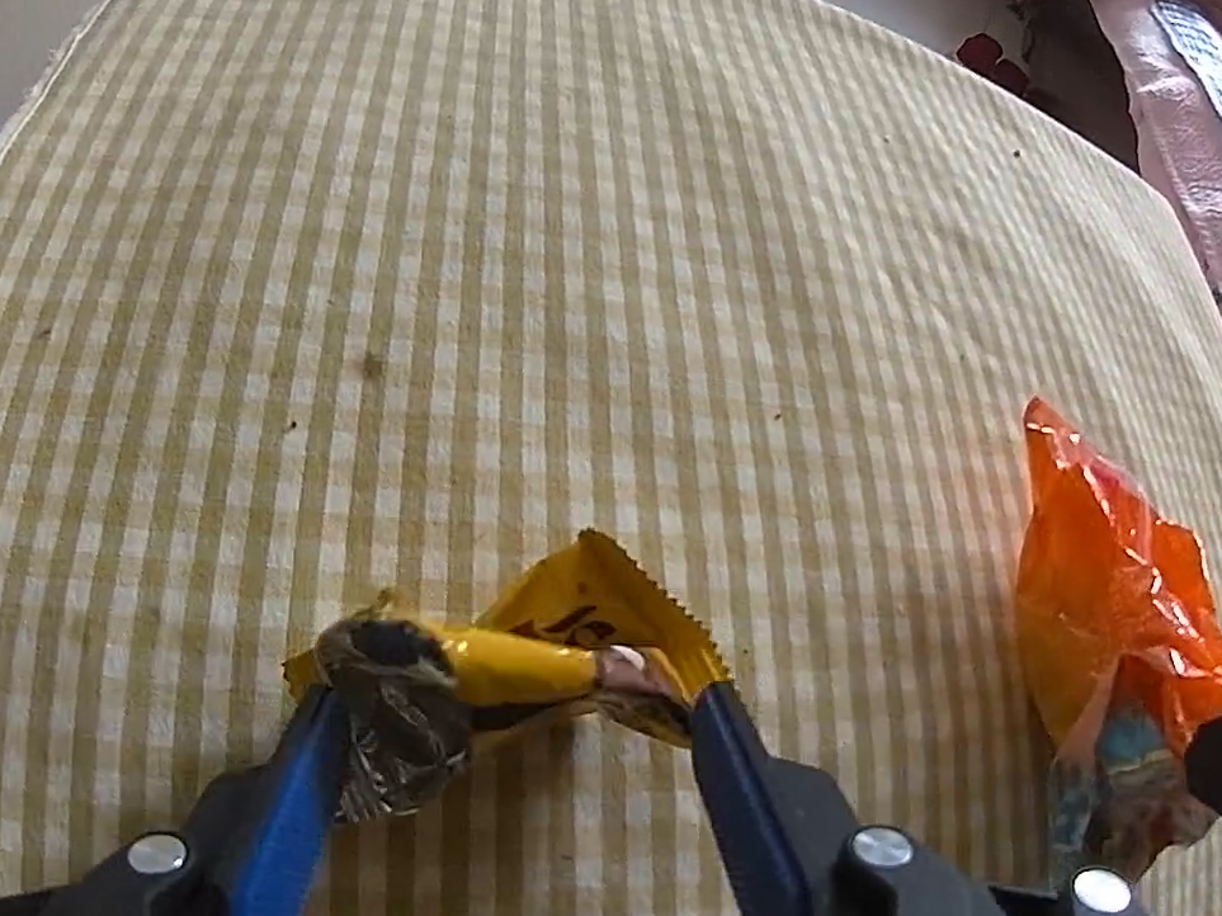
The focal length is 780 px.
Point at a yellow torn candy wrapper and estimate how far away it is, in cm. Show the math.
Location: (631, 671)
Edge pixels: (352, 727), (693, 619)
Apparent size = sqrt((693 - 352)^2 + (727 - 619)^2) = 358 px
Real size ≈ 5.8 cm
Depth = focal length * real size / apparent size = 780 * 5.8 / 358 = 12.6 cm
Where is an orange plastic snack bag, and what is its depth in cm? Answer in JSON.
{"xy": [1117, 626], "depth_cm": 14.5}
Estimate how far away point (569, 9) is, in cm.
23.6
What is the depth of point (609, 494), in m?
0.167
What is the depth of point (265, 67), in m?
0.195
